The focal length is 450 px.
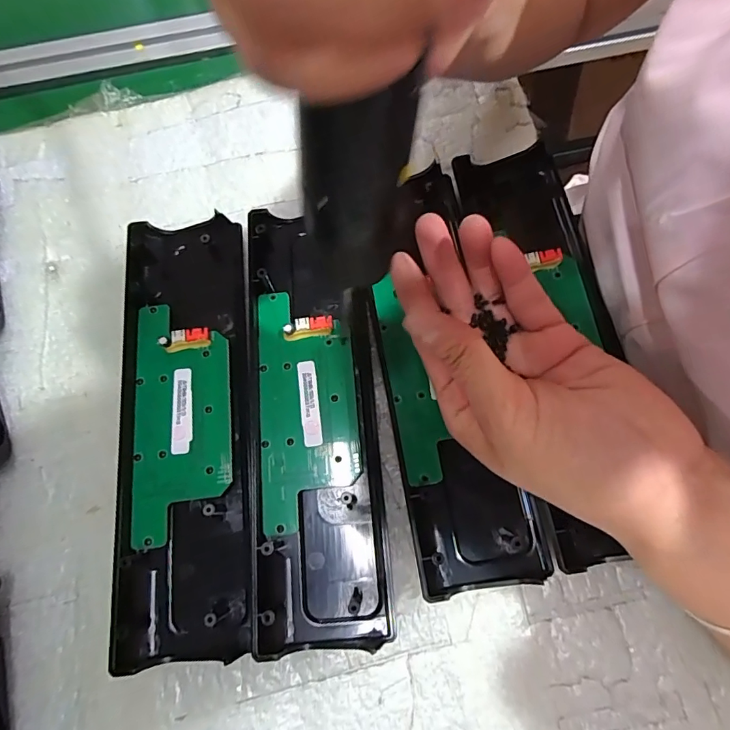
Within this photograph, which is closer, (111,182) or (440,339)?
(440,339)

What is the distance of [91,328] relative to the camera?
28.4 cm

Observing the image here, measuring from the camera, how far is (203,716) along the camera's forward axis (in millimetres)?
224

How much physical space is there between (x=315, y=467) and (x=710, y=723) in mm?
223

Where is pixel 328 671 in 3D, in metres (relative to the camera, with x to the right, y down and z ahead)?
(-0.019, 0.154, 0.228)

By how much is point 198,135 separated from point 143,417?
0.675 feet

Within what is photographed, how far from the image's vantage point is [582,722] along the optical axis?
219 mm

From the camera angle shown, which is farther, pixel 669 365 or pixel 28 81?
pixel 28 81

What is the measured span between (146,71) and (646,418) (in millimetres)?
418

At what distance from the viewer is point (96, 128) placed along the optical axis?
0.333m

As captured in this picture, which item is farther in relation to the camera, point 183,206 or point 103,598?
point 183,206

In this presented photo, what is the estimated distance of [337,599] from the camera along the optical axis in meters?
0.234

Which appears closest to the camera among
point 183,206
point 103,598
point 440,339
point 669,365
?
point 440,339

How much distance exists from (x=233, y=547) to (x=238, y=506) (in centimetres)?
2.1

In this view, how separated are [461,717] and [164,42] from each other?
49.9 centimetres

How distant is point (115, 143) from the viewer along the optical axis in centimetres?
32.7

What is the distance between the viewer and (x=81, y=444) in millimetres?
265

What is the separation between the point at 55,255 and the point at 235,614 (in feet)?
0.835

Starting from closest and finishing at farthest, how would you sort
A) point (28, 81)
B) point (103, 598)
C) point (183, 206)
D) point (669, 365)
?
point (669, 365)
point (103, 598)
point (183, 206)
point (28, 81)

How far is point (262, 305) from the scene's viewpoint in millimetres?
276

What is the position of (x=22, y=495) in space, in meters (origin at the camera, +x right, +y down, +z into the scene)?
(-0.194, 0.074, 0.257)

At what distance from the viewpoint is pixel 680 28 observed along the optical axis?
0.154 m

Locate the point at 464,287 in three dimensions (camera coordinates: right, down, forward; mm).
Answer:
(45, -35, 203)
